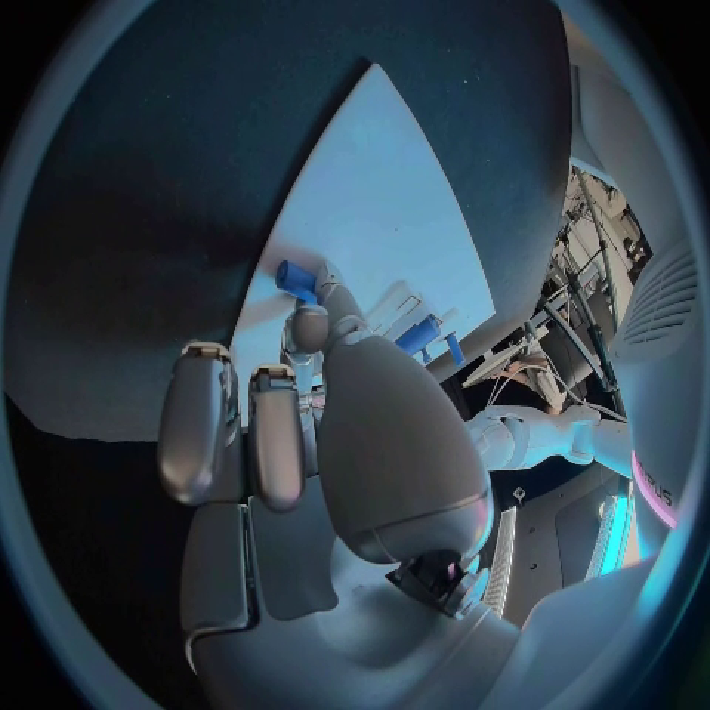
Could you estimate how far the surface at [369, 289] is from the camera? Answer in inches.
6 inches
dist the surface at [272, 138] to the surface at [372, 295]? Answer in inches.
5 inches
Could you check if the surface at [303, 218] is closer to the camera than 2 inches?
Nope
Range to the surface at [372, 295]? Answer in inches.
6 inches
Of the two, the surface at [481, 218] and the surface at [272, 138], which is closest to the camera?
The surface at [272, 138]
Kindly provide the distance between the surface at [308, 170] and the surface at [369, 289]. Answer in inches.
3 inches
